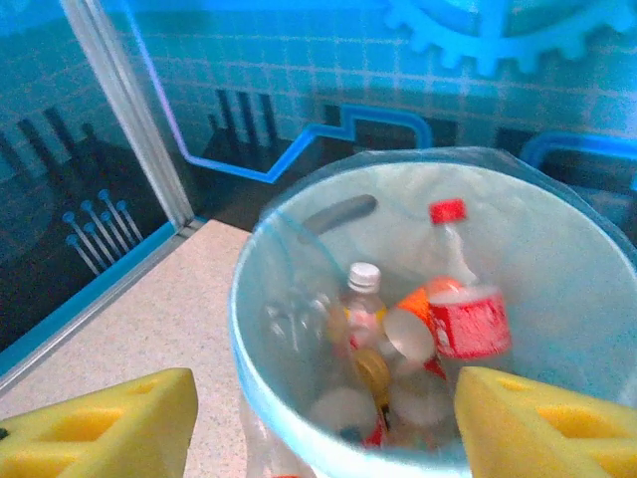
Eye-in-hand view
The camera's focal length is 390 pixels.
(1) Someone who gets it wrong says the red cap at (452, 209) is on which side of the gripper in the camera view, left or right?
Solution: Left
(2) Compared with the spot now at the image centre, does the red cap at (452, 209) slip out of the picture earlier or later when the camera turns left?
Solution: Earlier
